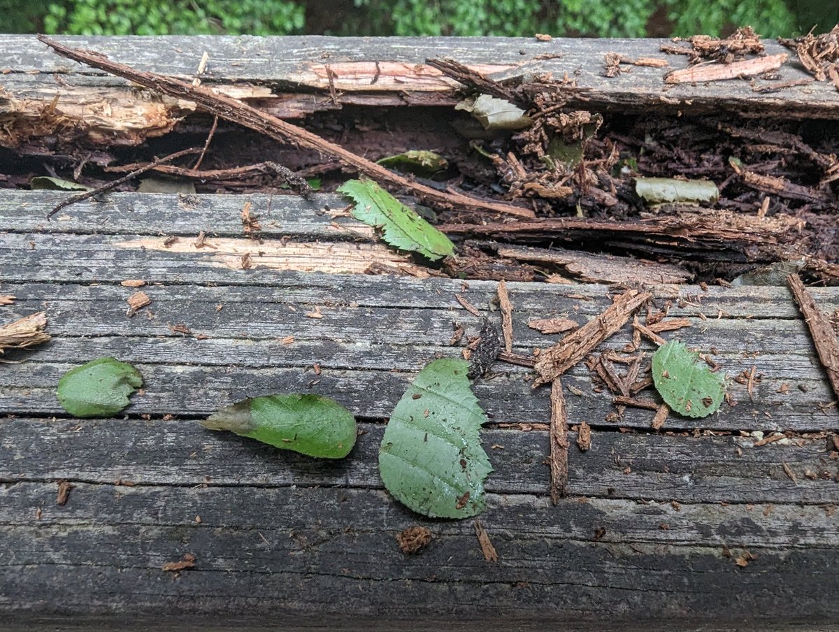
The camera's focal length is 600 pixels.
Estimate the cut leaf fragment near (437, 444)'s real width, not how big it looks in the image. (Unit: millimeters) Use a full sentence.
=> The true width of the cut leaf fragment near (437, 444) is 22 millimeters.
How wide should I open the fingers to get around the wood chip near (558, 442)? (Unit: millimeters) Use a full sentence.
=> To grasp the wood chip near (558, 442), the gripper must open about 4 millimeters.
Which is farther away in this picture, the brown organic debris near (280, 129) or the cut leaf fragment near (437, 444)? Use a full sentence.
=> Depth comparison of the brown organic debris near (280, 129) and the cut leaf fragment near (437, 444): the farther is the brown organic debris.
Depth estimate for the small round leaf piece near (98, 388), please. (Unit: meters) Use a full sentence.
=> From where the picture was taken, the small round leaf piece near (98, 388) is about 0.132 meters away.
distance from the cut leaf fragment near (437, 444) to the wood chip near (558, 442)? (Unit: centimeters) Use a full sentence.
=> The segment joining the cut leaf fragment near (437, 444) and the wood chip near (558, 442) has a length of 2.6 centimeters.
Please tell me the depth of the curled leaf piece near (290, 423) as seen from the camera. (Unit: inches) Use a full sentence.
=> The camera is separated from the curled leaf piece near (290, 423) by 5.1 inches.
